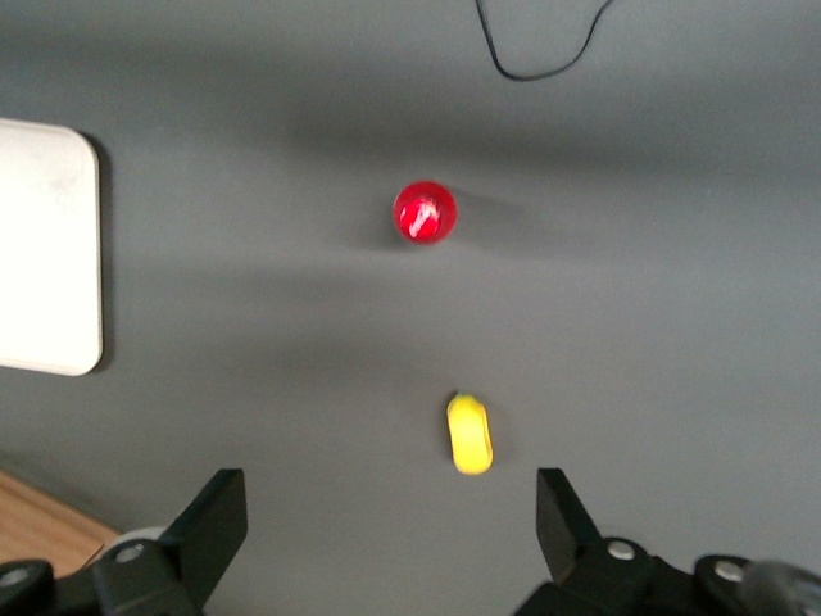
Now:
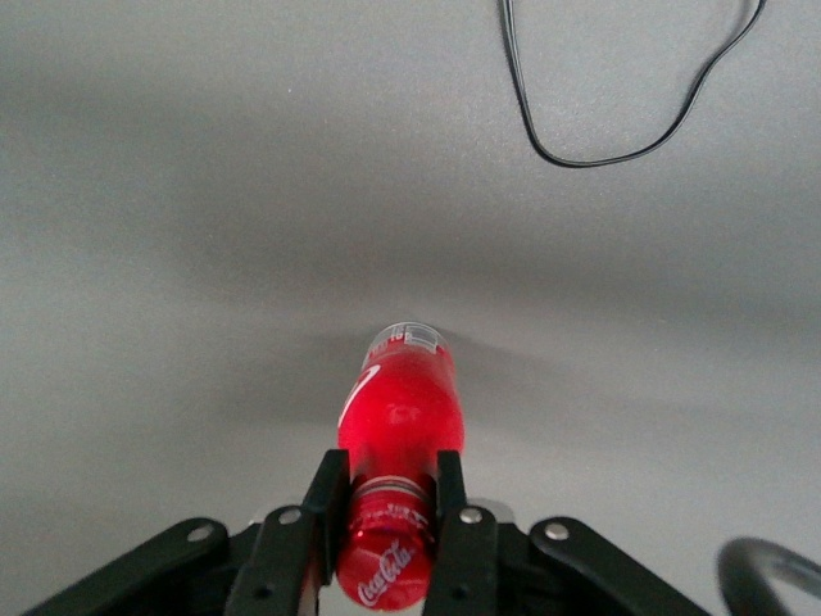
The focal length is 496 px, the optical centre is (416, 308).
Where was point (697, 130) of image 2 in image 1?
[597, 51]
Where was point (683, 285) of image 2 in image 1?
[595, 150]
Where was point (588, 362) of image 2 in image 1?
[538, 203]
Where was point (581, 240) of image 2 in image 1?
[530, 125]
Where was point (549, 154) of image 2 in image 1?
[508, 73]
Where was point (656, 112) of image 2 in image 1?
[571, 42]
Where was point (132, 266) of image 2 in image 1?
[262, 157]
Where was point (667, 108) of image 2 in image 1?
[578, 39]
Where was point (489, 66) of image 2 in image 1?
[468, 20]
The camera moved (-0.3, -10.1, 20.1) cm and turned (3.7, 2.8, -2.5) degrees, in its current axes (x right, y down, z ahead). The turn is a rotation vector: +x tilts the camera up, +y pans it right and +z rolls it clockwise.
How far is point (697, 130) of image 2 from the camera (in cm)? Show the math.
Match in image 1: (597, 51)
Lens distortion: small
Without the rotation = (597, 51) rotated by (-3.7, -2.8, 2.5) degrees = (575, 101)
Parallax in x = 575 − 697 = -122 px
Pixels from centre = 575 − 416 = 159 px
Depth = (focal length × move right − pixels from centre × move ahead) / parallax = (496 × (-0.3) − 159 × 20.1) / (-122) = (-148.8 − 3195.9) / (-122) = -3344.7 / (-122) = 27.4 cm
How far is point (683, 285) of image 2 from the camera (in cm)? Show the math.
Match in image 1: (595, 150)
Lens distortion: small
Without the rotation = (595, 150) rotated by (-3.7, -2.8, 2.5) degrees = (571, 194)
Parallax in x = 571 − 683 = -112 px
Pixels from centre = 571 − 416 = 155 px
Depth = (focal length × move right − pixels from centre × move ahead) / parallax = (496 × (-0.3) − 155 × 20.1) / (-112) = (-148.8 − 3115.5) / (-112) = -3264.3 / (-112) = 29.1 cm
